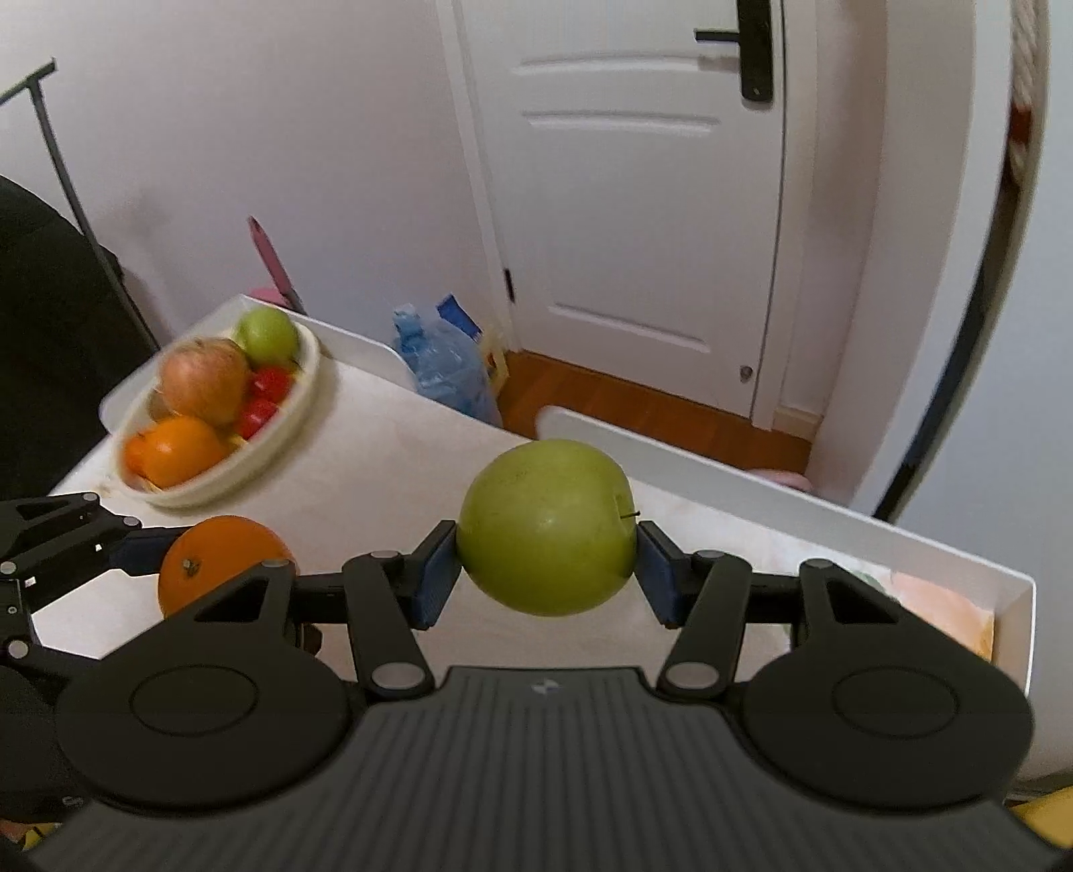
**Question:** What's the minimum gripper opening that fits around the green apple? A rough figure will do.
**Answer:** I'd say 2 in.

**Question:** Please tell me the depth of the white tray as seen from the camera. A rough figure will do.
**Answer:** Its depth is about 7 in.

**Question:** Report the depth value at the green apple. A rough figure will do.
**Answer:** The depth is 4 in.

